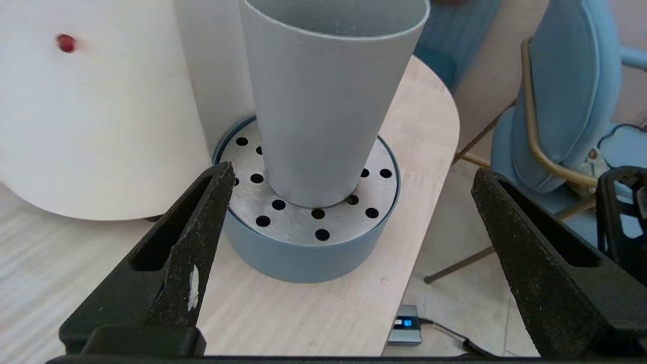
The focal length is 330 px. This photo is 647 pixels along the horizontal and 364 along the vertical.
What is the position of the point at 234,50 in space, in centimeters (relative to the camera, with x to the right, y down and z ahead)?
(-5.1, -7.7, 18.8)

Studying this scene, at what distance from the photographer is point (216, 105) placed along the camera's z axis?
194mm

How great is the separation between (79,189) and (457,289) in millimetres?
1051

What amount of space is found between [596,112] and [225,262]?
0.59 metres

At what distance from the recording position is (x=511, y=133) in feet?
2.87

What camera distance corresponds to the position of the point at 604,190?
1.262 ft

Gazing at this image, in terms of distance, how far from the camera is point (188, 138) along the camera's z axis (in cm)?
18.3

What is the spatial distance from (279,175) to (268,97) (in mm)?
54

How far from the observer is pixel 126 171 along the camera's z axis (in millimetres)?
179

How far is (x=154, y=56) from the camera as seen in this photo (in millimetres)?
142

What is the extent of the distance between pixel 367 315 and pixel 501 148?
0.89 meters

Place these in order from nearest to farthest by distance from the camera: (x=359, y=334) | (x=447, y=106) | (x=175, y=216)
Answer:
(x=175, y=216) → (x=359, y=334) → (x=447, y=106)

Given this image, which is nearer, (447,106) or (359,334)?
(359,334)

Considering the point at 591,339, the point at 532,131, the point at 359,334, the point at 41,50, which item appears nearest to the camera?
the point at 591,339

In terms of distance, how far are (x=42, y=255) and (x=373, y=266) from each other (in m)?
0.22

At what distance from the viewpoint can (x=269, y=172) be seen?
192 mm

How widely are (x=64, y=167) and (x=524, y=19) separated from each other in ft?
4.15

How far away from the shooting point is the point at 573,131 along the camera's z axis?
54.3cm

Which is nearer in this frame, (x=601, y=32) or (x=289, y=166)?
(x=289, y=166)

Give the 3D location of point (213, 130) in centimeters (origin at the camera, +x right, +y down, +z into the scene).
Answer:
(-6.7, -3.3, 20.0)

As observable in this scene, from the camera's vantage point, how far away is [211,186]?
0.357 ft

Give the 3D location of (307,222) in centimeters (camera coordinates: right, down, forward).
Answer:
(-0.9, 2.1, 19.1)

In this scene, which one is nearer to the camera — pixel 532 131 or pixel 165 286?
pixel 165 286
